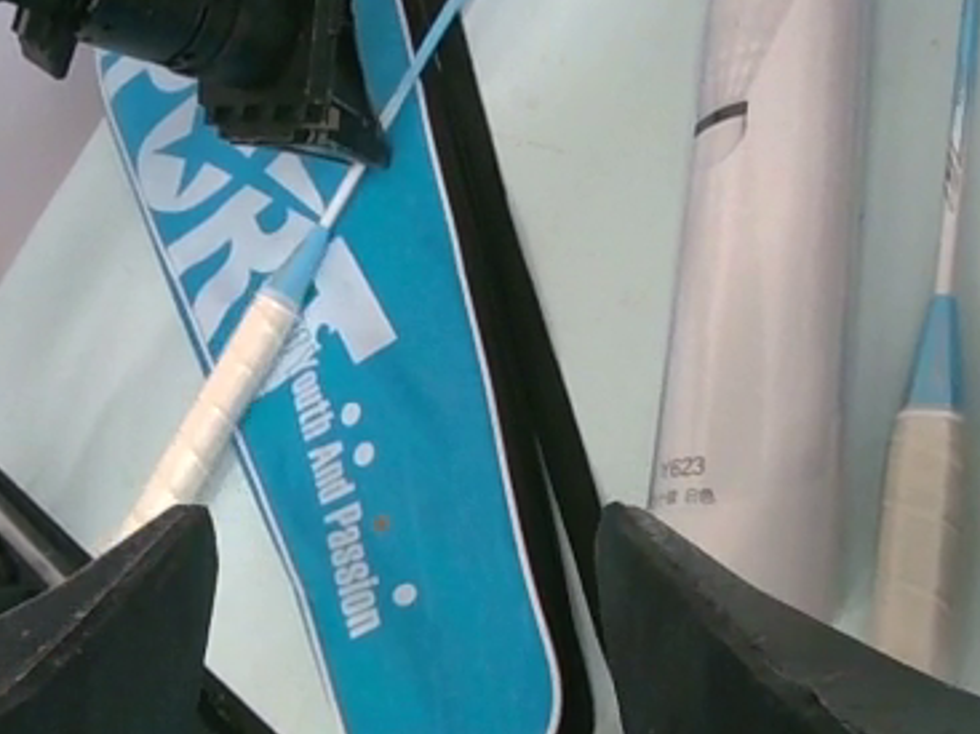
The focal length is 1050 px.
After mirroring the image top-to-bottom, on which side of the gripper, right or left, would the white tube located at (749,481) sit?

right

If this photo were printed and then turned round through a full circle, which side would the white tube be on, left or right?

right

